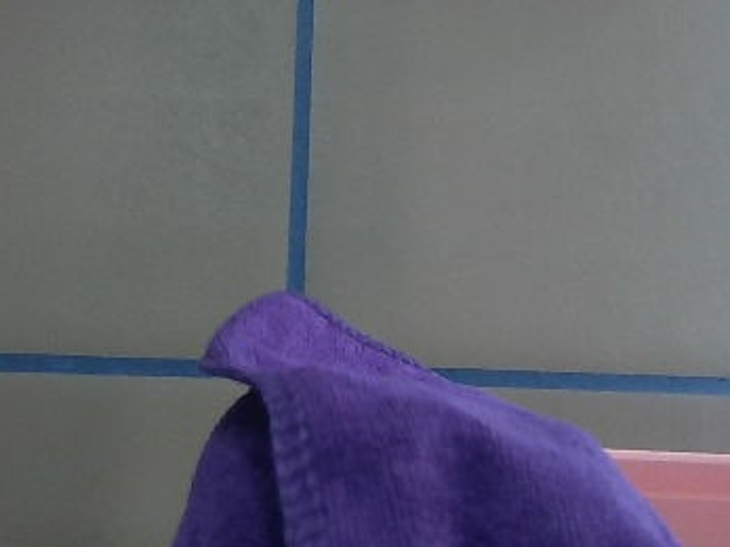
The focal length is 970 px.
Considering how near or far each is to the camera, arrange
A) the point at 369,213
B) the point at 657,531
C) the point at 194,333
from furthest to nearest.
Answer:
the point at 369,213 > the point at 194,333 > the point at 657,531

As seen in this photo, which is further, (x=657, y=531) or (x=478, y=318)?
(x=478, y=318)

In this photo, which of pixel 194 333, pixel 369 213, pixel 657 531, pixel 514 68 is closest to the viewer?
pixel 657 531

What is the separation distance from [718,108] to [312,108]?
0.845 feet

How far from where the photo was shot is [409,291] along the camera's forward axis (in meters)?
0.56

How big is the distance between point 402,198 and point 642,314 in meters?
0.15

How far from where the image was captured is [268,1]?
59.6 cm

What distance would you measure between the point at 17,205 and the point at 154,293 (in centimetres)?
9.2

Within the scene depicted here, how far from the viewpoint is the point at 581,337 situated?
56.1cm

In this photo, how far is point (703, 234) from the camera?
1.936 ft

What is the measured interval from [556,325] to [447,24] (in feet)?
0.66

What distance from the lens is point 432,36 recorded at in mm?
604

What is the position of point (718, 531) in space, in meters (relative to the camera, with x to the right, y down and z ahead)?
(0.192, 0.140, 0.536)

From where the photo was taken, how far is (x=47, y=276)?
0.53m

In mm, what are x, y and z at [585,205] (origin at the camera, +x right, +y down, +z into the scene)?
(133, -41, 586)

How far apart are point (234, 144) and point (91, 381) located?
0.16 meters

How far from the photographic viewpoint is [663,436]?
1.804 ft

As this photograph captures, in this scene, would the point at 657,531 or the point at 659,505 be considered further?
the point at 659,505

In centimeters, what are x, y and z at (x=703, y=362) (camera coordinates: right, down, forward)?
(19.5, 5.1, 56.6)

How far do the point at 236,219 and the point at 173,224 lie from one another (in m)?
0.04

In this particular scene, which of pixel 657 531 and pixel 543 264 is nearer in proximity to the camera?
pixel 657 531

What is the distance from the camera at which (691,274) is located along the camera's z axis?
0.58 meters

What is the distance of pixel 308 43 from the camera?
0.59 m
